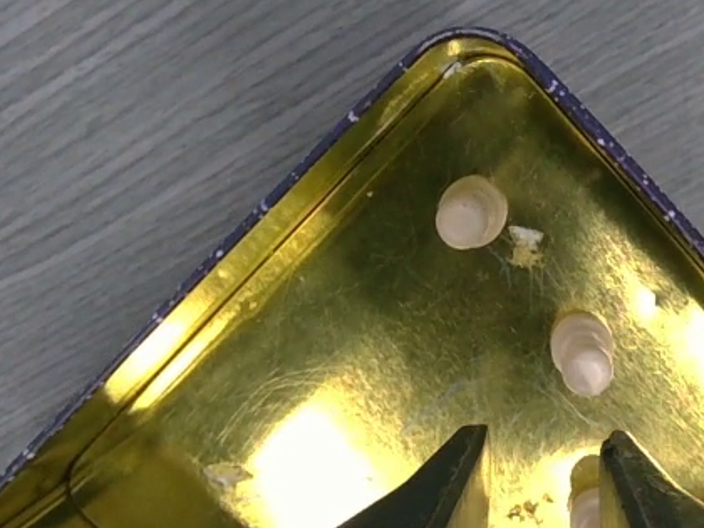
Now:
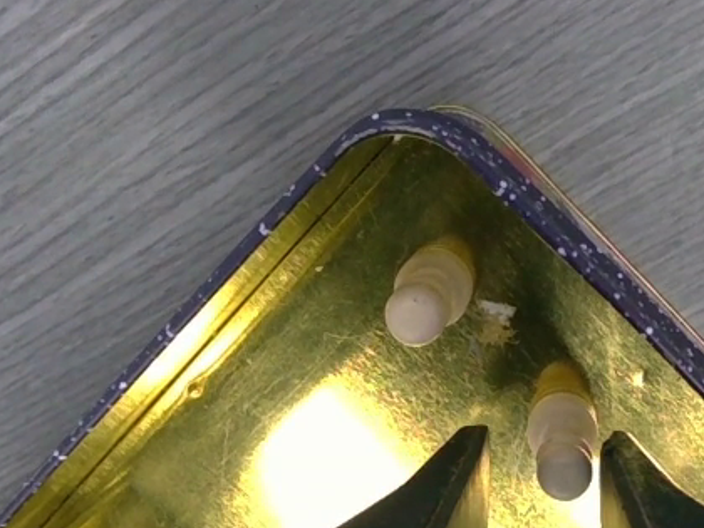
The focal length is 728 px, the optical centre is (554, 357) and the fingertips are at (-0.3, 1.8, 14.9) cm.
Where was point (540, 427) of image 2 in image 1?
[564, 336]
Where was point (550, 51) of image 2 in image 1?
[580, 7]
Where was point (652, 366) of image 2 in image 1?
[663, 290]
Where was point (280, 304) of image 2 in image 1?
[332, 225]
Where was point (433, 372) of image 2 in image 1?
[467, 292]
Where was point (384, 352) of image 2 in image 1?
[424, 272]
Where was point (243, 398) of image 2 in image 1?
[294, 312]
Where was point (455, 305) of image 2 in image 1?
[495, 218]
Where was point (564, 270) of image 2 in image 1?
[587, 200]
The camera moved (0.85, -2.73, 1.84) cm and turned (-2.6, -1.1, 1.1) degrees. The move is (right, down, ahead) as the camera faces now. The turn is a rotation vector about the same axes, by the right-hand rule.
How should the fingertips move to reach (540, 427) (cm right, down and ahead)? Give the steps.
Same point in image 1: (564, 336)
Lens distortion: small
With the camera's turn undone = (564, 336) rotated by (2.6, 1.1, -1.1) degrees = (577, 303)
Parallax in y = 303 - 427 = -124 px
Pixels from centre = 303 - 357 = -54 px
Depth = (focal length * move down - pixels from centre * move ahead) / parallax = (728 * (-2.73) - (-54) * 1.84) / (-124) = (-1987.44 - (-99.36)) / (-124) = -1888.08 / (-124) = 15.2 cm
Right of the camera = (x - centre x) * depth / focal length = (540 - 554) * 15.2 / 728 = -0.3 cm
Down from the camera = (y - centre y) * depth / focal length = (427 - 357) * 15.2 / 728 = 1.5 cm
Offset = (right, down, depth) - fingertips = (-0.3, 1.5, 15.2) - (-0.3, 1.8, 14.9) = (0.0, -0.3, 0.3) cm
Would closing now pinch that exact spot? yes
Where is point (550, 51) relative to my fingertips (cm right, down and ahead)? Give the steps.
Same point in image 1: (580, 7)
Lens distortion: small
With the camera's turn undone = (580, 7) rotated by (2.6, 1.1, -1.1) degrees = (588, -35)
Parallax in y = -35 - 51 = -86 px
Pixels from centre = -35 - 357 = -392 px
Depth = (focal length * move down - pixels from centre * move ahead) / parallax = (728 * (-2.73) - (-392) * 1.84) / (-86) = (-1987.44 - (-721.28)) / (-86) = -1266.16 / (-86) = 14.7 cm
Right of the camera = (x - centre x) * depth / focal length = (550 - 554) * 14.7 / 728 = -0.1 cm
Down from the camera = (y - centre y) * depth / focal length = (51 - 357) * 14.7 / 728 = -6.2 cm
Offset = (right, down, depth) - fingertips = (-0.1, -6.2, 14.7) - (-0.3, 1.8, 14.9) = (0.2, -8.0, -0.2) cm
Would closing now pinch that exact spot? no
